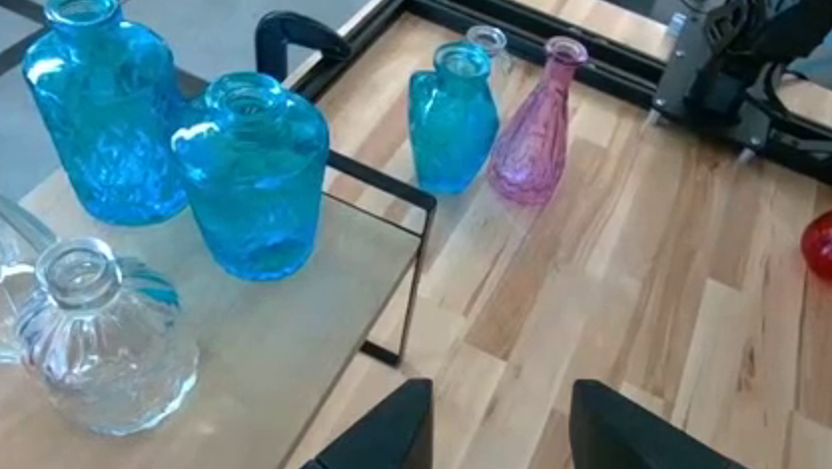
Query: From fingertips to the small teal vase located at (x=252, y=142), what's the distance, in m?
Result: 0.210 m
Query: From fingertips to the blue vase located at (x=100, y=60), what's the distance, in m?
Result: 0.267 m
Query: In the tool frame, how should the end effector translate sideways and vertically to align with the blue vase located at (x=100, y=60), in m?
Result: left: 0.165 m; up: 0.057 m
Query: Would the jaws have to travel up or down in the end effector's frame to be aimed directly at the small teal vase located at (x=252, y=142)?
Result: up
